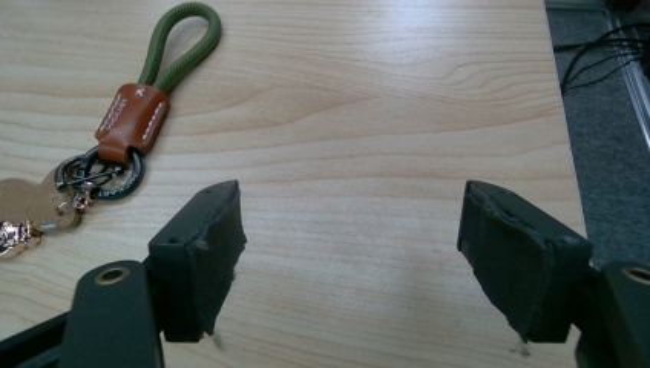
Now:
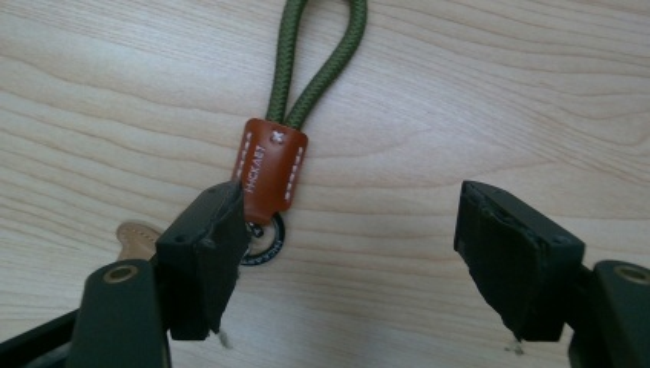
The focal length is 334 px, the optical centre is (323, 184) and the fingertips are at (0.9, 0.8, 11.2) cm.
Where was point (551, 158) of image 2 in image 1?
[376, 94]
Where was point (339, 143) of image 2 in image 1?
[198, 105]
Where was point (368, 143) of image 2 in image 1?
[221, 102]
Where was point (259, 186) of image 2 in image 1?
[119, 126]
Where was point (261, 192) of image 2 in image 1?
[120, 132]
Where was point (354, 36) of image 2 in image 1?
[211, 38]
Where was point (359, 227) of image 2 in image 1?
[211, 163]
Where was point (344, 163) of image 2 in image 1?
[200, 117]
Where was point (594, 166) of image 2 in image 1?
[413, 95]
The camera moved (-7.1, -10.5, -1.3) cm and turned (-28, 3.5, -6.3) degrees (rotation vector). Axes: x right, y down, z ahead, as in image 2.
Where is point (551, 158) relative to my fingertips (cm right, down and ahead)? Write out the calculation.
Match in image 1: (376, 94)
Lens distortion: small
Corrected for the turn = (376, 94) rotated by (28, -3.5, 6.3) degrees = (391, -117)
Shift in y = -117 - 158 = -275 px
Pixels from centre = -117 - 184 = -301 px
Depth = (focal length × move down - pixels from centre × move ahead) / shift = (334 × (-10.5) - (-301) × (-1.3)) / (-275) = (-3507 - 391.3) / (-275) = -3898.3 / (-275) = 14.2 cm
Right of the camera = (x - centre x) × depth / focal length = (551 - 323) × 14.2 / 334 = 9.7 cm
Down from the camera = (y - centre y) × depth / focal length = (158 - 184) × 14.2 / 334 = -1.1 cm
Offset = (right, down, depth) - fingertips = (9.7, -1.1, 14.2) - (0.9, 0.8, 11.2) = (8.8, -1.9, 3.0) cm
Between the fingers? no
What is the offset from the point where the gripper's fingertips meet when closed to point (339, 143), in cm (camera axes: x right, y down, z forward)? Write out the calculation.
Match in image 1: (198, 105)
Lens distortion: small
Corrected for the turn = (198, 105) rotated by (28, -3.5, 6.3) degrees = (154, -138)
Shift in y = -138 - 143 = -281 px
Pixels from centre = -138 - 184 = -322 px
Depth = (focal length × move down - pixels from centre × move ahead) / shift = (334 × (-10.5) - (-322) × (-1.3)) / (-281) = (-3507 - 418.6) / (-281) = -3925.6 / (-281) = 14.0 cm
Right of the camera = (x - centre x) × depth / focal length = (339 - 323) × 14.0 / 334 = 0.7 cm
Down from the camera = (y - centre y) × depth / focal length = (143 - 184) × 14.0 / 334 = -1.7 cm
Offset = (right, down, depth) - fingertips = (0.7, -1.7, 14.0) - (0.9, 0.8, 11.2) = (-0.2, -2.5, 2.8) cm
Between the fingers? no
